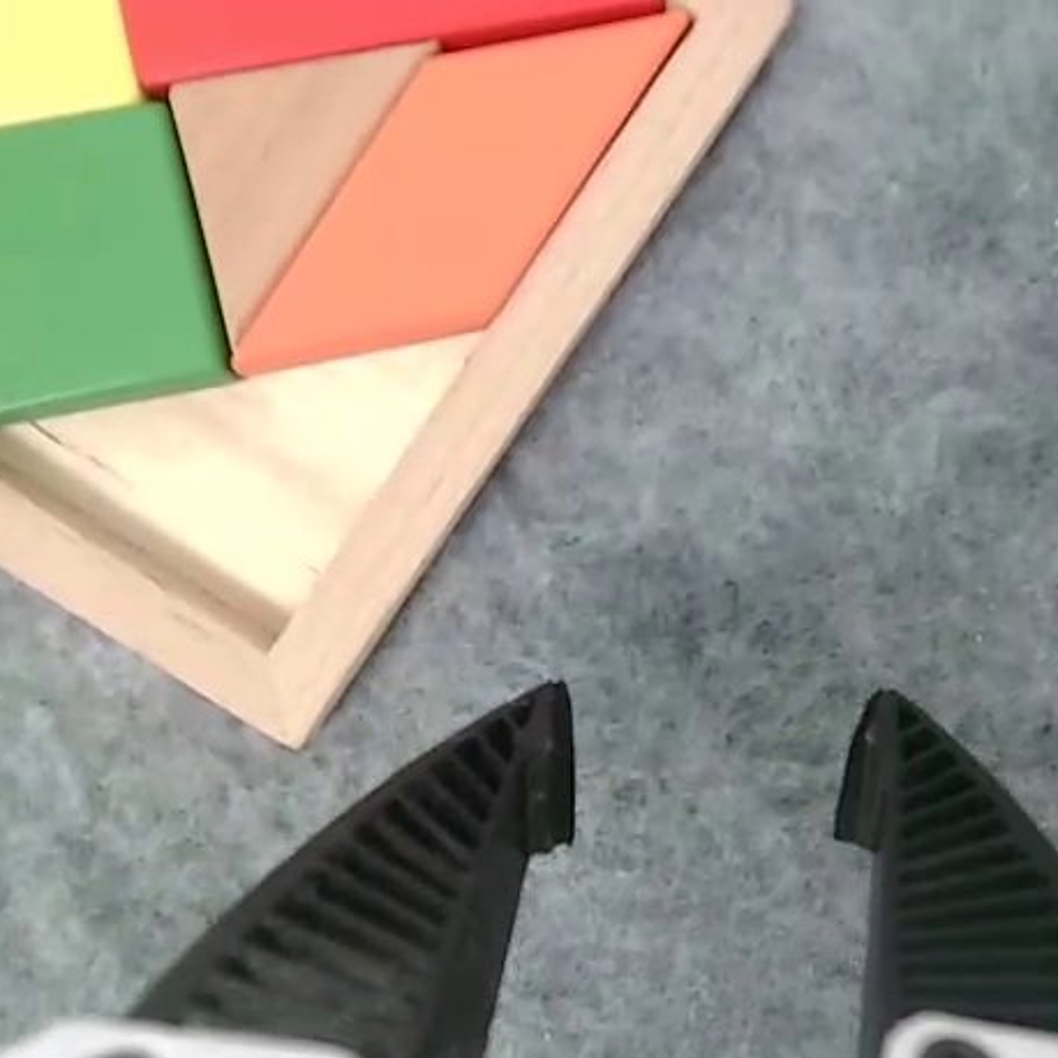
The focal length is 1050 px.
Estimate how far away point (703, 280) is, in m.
0.151
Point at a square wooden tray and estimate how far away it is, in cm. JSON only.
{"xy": [243, 530], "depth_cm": 14.7}
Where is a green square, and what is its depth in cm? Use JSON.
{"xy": [63, 287], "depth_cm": 13.5}
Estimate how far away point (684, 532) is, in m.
0.152
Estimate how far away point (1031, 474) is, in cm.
15.4
